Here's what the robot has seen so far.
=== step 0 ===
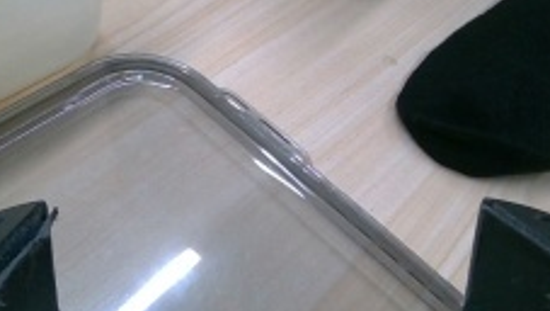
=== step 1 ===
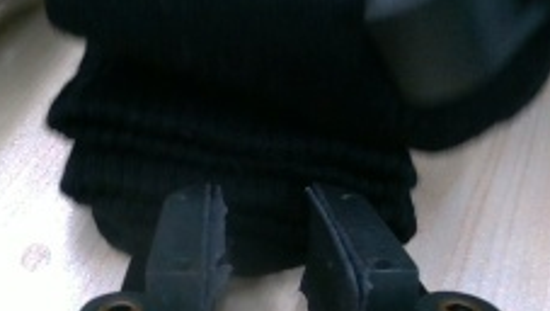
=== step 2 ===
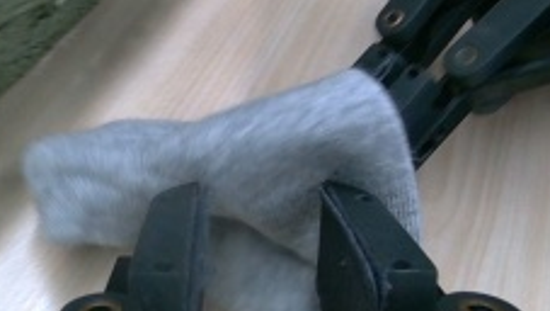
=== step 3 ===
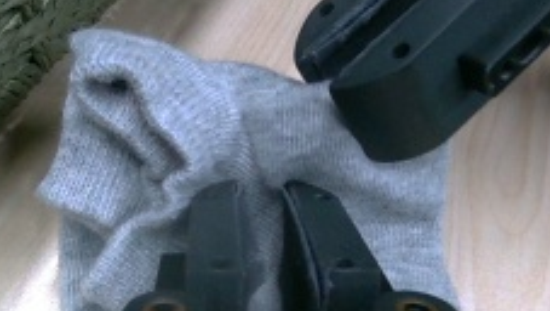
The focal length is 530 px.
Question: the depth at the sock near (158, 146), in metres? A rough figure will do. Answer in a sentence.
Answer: The image puts the sock near (158, 146) at a depth of 0.08 m.

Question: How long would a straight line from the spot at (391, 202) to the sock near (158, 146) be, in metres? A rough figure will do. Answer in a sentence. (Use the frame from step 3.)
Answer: The direct distance between the spot at (391, 202) and the sock near (158, 146) works out to 0.04 m.

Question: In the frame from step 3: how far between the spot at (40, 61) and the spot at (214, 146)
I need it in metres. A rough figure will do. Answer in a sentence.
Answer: In the real scene, the spot at (40, 61) and the spot at (214, 146) are separated by 0.06 m, point to point.

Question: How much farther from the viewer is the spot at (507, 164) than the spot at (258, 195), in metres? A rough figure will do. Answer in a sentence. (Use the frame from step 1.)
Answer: Behind the spot at (258, 195), at a greater camera distance, sits the spot at (507, 164), by 0.07 m.

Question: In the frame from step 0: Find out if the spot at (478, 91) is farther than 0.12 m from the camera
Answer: Yep

